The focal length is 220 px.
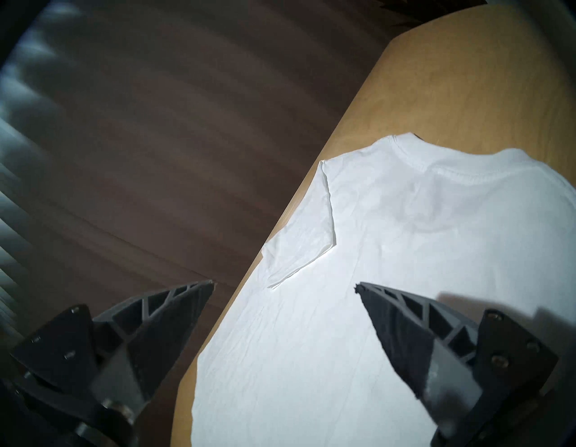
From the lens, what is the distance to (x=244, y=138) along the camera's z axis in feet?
2.957

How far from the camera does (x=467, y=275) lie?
12.8cm

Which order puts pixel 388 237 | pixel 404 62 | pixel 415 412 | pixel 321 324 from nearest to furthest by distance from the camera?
1. pixel 415 412
2. pixel 388 237
3. pixel 321 324
4. pixel 404 62

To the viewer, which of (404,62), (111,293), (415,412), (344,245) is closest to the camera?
(415,412)

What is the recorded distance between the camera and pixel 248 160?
0.940 m

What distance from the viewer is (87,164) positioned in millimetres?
834

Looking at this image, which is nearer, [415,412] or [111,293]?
[415,412]

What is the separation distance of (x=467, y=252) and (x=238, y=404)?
0.363 metres

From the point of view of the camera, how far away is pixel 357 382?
160 millimetres

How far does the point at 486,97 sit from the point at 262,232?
0.991 m

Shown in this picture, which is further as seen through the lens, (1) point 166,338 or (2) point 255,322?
(2) point 255,322

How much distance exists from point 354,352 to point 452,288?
0.098m

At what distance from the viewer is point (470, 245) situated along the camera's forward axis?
0.133 metres

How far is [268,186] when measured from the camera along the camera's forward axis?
1000mm

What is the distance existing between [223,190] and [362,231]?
0.832 metres

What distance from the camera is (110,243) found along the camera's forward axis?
98.6 centimetres

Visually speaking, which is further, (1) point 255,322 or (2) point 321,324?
(1) point 255,322

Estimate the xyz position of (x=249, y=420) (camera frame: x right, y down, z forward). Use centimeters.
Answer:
(-4.9, 27.1, 25.8)

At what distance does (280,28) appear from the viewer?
2.482ft

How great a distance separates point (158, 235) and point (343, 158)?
0.977 metres

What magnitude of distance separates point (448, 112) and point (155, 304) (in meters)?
0.291

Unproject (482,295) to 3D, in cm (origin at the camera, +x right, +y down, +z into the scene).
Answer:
(12.1, 4.6, 11.3)

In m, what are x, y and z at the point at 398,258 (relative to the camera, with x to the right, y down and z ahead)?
(0.099, 0.033, 0.185)
